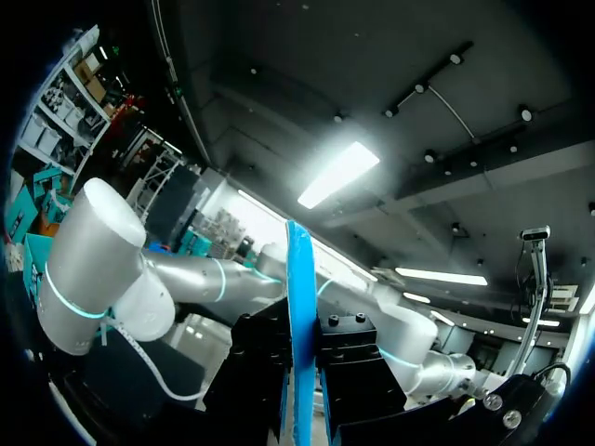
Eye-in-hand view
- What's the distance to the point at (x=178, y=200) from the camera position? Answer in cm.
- 171.8 cm.
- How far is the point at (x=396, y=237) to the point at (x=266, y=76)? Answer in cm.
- 367.0 cm.
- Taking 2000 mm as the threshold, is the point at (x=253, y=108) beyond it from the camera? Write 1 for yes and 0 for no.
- 1
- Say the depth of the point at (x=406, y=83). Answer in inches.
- 48.7 in.
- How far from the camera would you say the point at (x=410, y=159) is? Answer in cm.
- 208.4 cm.
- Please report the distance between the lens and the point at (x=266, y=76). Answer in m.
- 2.058 m.
